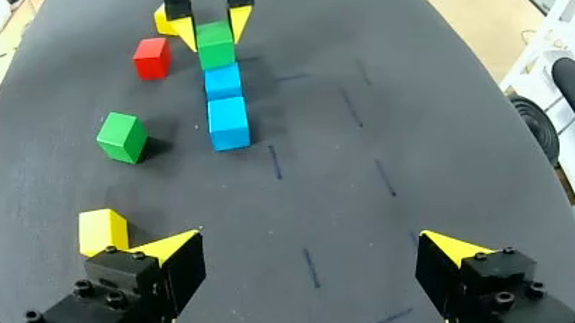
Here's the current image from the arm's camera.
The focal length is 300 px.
Report the longest visible dimension of the small matt blue cube @ 229,127. Use cm. Use a full sentence.
A ruler laid along the small matt blue cube @ 229,127 would read about 4.0 centimeters.
Quick one: depth of the red cube @ 153,56, in cm? Use a full sentence.
From where the picture was taken, the red cube @ 153,56 is about 24.7 centimeters away.
What's the range from the camera to the green cube @ 123,134, in cm? Use a full sentence.
The depth of the green cube @ 123,134 is 19.8 centimeters.
